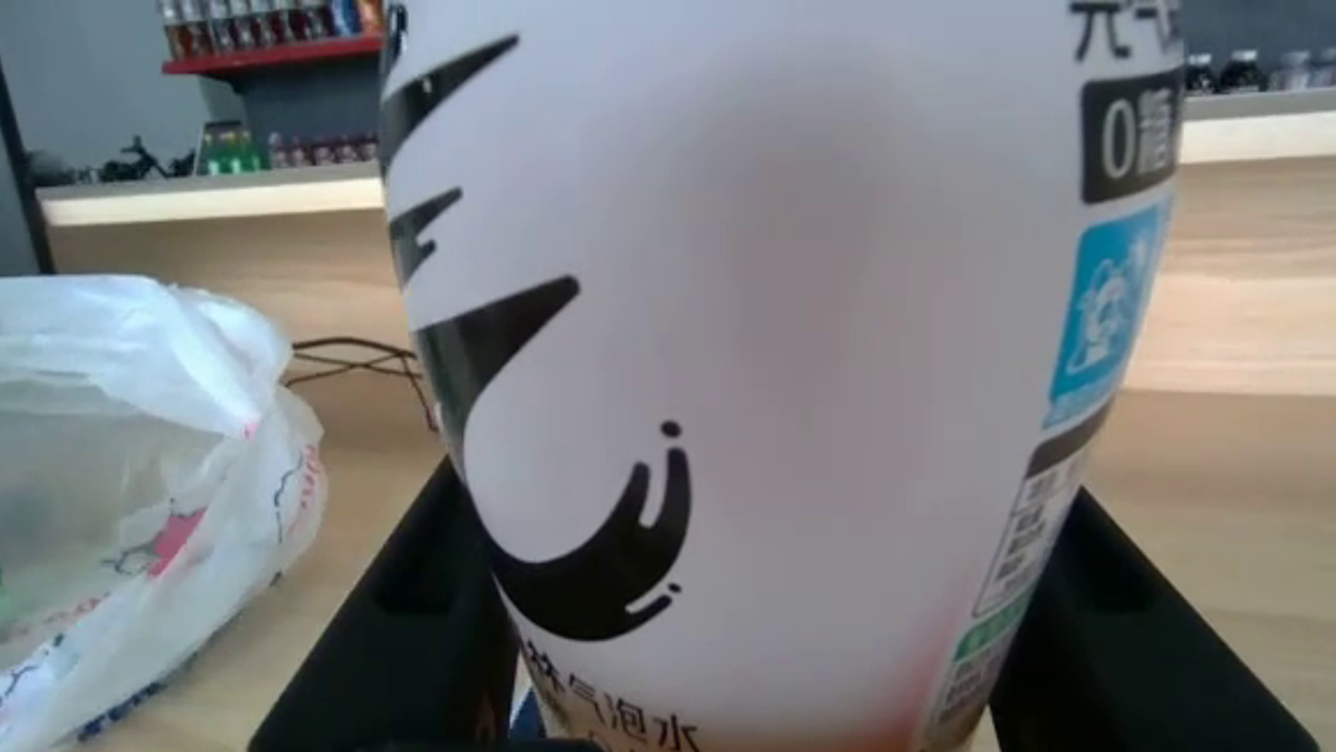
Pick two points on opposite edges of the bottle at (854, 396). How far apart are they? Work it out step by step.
Real size ~ 5.8 cm
Endpoints: (437, 396), (1113, 396)
Size in the image = 1113 - 437 = 676 px
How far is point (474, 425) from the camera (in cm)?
6.6
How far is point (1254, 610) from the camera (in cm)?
28.1
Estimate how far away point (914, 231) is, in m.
0.050
